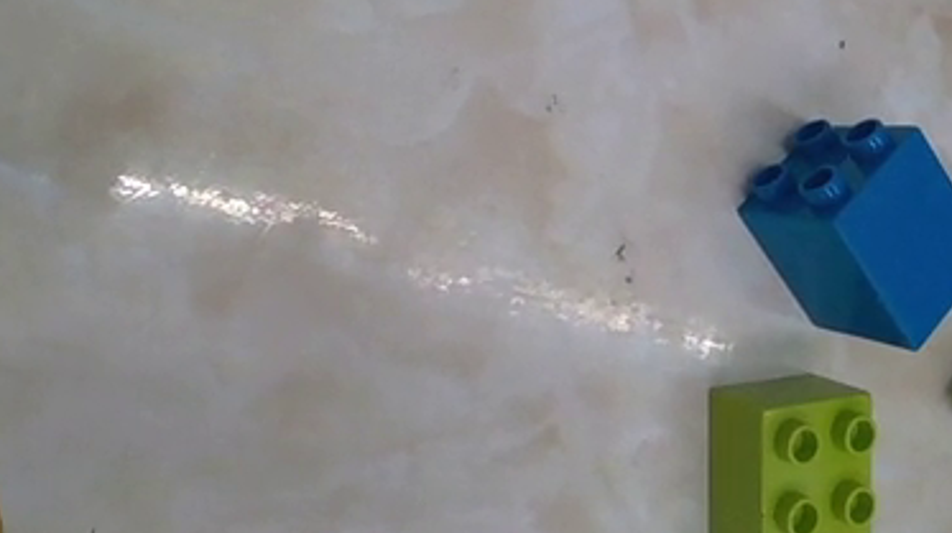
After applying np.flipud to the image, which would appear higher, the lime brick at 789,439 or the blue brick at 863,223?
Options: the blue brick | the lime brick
the lime brick

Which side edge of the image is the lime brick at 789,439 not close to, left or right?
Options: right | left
left

